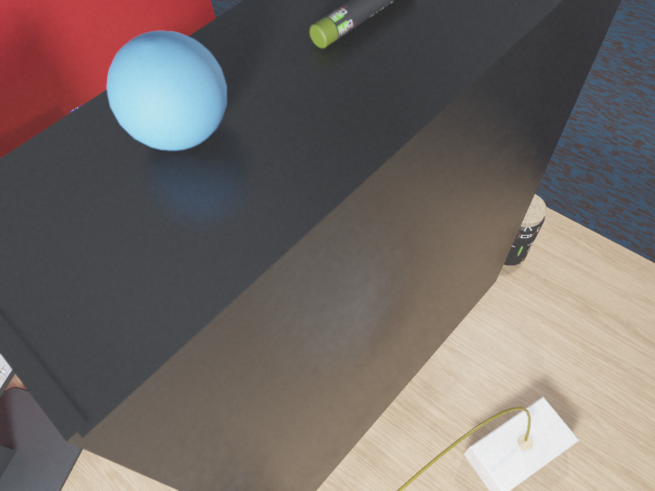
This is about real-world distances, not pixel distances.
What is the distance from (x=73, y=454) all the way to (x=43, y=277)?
0.634 meters

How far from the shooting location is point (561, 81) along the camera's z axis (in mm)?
455

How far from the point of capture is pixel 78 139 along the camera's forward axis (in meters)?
0.303

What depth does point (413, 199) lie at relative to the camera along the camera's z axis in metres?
0.346

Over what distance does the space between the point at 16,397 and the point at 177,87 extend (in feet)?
2.525

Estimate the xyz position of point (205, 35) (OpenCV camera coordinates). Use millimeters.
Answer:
(-80, -138, 346)

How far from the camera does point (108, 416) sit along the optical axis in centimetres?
21.9

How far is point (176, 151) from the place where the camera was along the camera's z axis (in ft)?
0.961

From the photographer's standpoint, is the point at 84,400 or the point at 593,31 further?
the point at 593,31

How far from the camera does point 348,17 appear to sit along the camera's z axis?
12.85 inches

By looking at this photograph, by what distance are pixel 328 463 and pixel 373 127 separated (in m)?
0.521

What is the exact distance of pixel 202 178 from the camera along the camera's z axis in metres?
0.281

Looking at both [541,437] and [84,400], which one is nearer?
[84,400]

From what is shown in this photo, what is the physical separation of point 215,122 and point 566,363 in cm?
72.1

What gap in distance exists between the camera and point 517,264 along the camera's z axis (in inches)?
35.34

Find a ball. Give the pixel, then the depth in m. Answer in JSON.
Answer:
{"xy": [166, 90], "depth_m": 0.247}

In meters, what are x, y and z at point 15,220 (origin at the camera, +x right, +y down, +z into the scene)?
(-0.162, -0.013, 0.274)

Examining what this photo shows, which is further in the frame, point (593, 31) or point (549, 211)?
point (549, 211)
